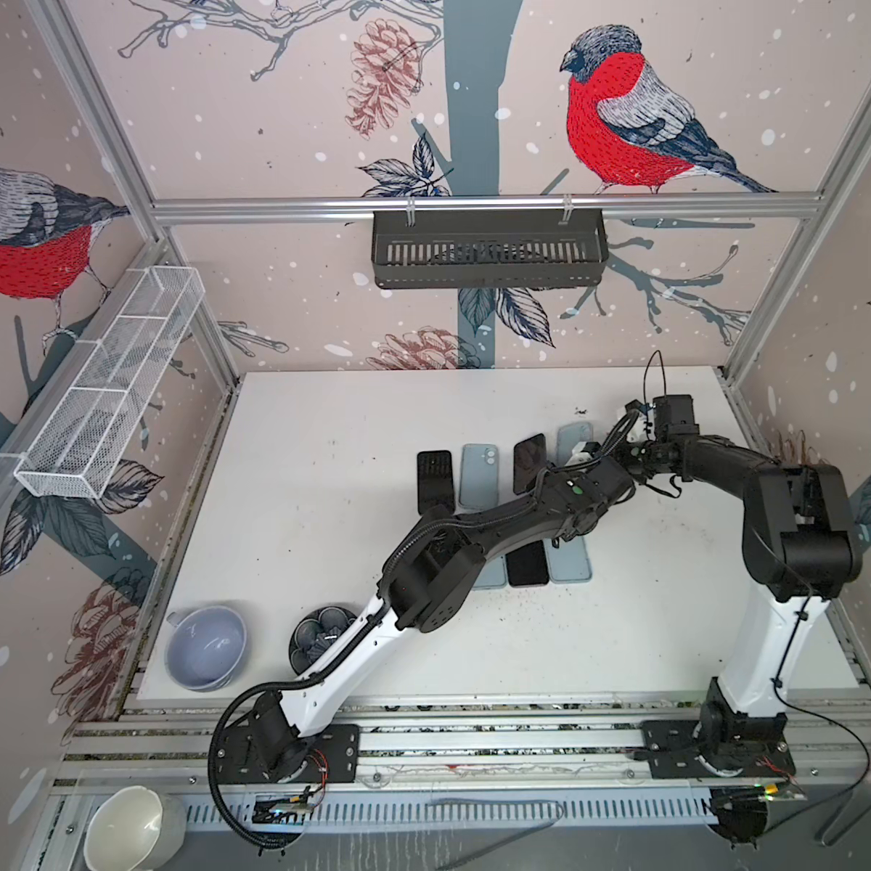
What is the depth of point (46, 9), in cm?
72.5
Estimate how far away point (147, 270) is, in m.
0.916
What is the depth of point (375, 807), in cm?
71.0
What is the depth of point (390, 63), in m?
0.827
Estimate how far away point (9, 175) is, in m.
0.692
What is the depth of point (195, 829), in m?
0.694
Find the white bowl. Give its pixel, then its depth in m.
(135, 827), 0.685 m
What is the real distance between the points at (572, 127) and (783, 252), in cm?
50.5
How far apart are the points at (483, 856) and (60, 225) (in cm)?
105.5
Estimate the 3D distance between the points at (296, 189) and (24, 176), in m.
0.397
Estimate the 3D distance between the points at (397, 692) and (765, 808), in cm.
52.6
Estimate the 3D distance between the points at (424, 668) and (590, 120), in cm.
93.7
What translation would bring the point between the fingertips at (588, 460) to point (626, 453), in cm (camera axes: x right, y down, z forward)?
4.2, -2.0, -9.9
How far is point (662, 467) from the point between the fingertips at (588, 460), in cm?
20.9
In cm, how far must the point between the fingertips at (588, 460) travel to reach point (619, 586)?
24.0
